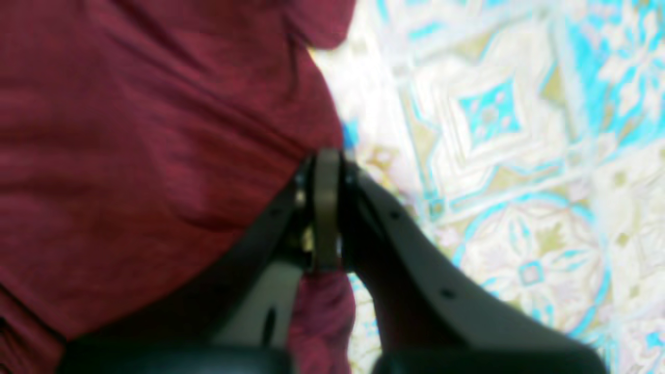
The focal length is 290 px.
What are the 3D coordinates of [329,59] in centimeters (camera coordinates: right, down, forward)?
(-0.2, -6.5, 14.5)

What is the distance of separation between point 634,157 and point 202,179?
0.227 m

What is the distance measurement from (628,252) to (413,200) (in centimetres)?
12.2

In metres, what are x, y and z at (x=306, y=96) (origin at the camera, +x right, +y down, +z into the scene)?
(-0.013, -0.045, 0.142)

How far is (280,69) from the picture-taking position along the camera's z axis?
0.141 m

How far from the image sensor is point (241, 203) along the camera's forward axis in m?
0.151

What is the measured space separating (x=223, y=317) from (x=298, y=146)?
0.102 meters

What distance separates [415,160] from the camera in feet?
0.490

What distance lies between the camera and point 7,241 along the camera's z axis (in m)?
0.162

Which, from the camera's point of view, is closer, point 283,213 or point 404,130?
point 283,213

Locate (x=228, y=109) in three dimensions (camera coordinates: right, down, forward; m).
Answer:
(-0.053, -0.040, 0.145)

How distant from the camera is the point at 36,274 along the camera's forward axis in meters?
0.164

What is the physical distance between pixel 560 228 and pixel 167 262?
0.217 metres

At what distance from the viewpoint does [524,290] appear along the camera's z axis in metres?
0.155

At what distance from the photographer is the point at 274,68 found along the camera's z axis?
14.1 centimetres

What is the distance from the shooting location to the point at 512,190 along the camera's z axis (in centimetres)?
15.0

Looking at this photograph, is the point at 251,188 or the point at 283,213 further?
the point at 251,188

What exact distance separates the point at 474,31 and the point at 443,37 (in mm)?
16

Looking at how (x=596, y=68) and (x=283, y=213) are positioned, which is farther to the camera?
(x=596, y=68)

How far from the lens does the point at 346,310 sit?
0.157 meters

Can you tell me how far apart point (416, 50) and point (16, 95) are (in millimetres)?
216
